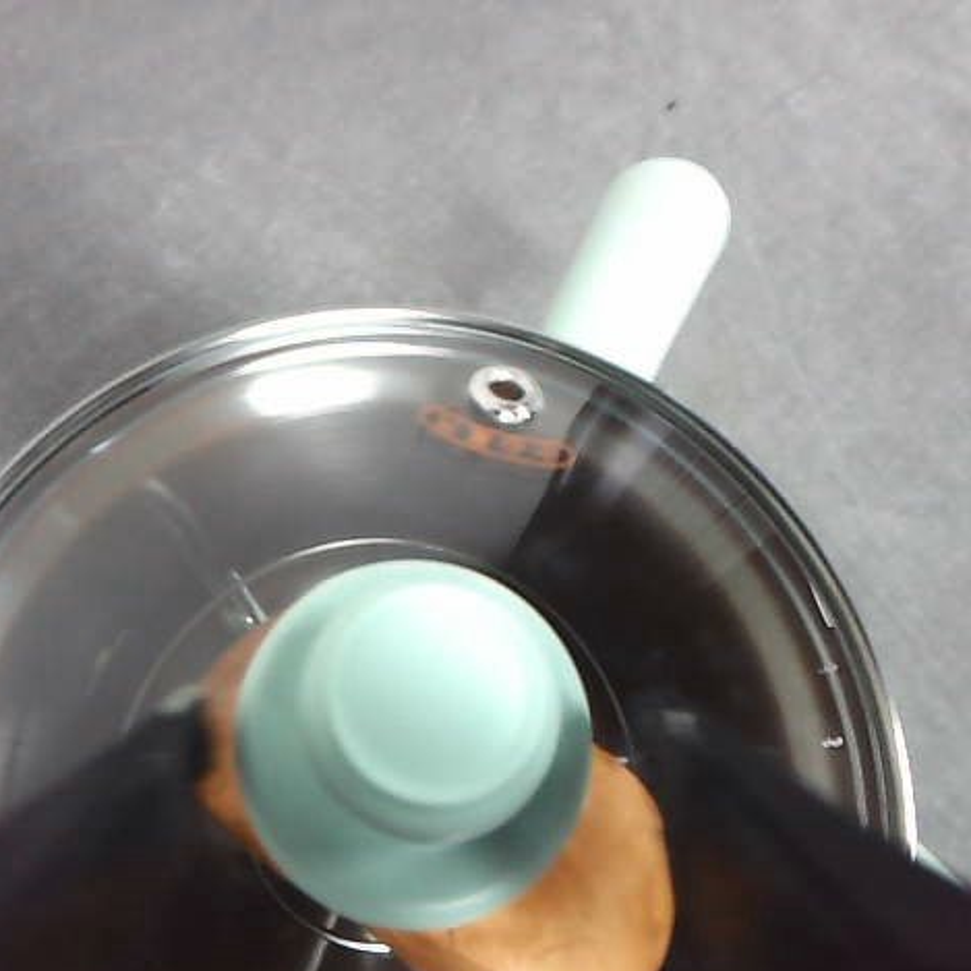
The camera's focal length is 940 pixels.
Is pulling the potato to the right in the photo a way to move it away from the knob?
Answer:
Yes
In a horizontally flipped copy of this image, which side of the lid would the potato be on, left or right?
Answer:
Left
Scanning this photo from bottom to top, which of the potato or the knob do you reach last?
Answer:
The knob
